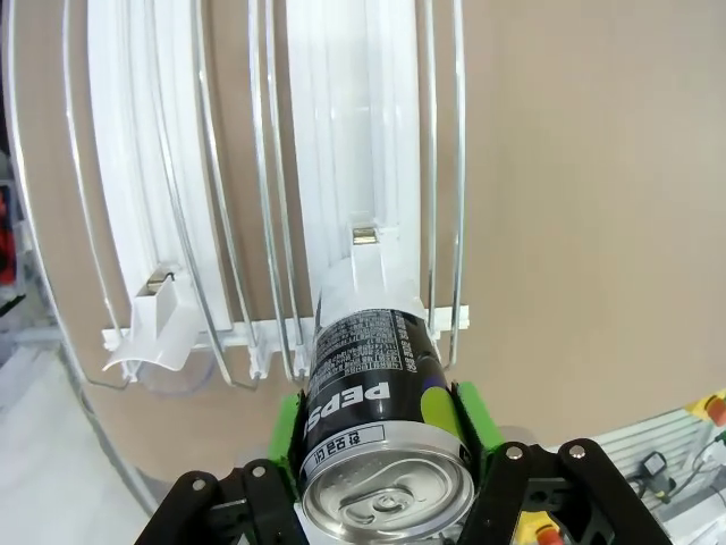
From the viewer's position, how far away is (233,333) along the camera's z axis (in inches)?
10.02

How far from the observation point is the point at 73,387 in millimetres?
1303

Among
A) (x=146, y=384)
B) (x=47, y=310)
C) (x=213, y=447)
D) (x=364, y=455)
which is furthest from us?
(x=47, y=310)

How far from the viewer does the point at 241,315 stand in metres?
0.251

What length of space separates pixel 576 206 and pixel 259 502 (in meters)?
0.244

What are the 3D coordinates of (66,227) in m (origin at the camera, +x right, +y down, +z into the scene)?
(-0.194, -0.034, 0.220)

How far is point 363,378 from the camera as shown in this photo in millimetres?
128

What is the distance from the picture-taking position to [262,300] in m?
0.249

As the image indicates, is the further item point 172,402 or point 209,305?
point 172,402

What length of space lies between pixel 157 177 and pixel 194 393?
0.158 m

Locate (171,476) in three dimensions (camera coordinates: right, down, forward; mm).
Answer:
(-176, 181, 321)

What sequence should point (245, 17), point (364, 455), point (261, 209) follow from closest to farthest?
point (364, 455) → point (245, 17) → point (261, 209)

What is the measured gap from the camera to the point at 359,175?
0.218 meters

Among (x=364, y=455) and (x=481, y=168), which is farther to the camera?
(x=481, y=168)

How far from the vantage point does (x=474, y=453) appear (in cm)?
11.8

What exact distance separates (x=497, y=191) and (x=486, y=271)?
0.173 ft

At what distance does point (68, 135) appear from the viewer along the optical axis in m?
0.195

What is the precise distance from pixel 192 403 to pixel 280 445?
19.7 centimetres

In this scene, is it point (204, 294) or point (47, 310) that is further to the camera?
point (47, 310)

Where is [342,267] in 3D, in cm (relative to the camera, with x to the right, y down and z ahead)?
(-1.2, -0.6, 23.0)

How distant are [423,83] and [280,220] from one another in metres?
0.110

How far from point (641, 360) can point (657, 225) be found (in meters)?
0.128

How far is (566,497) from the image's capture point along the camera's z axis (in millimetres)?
97
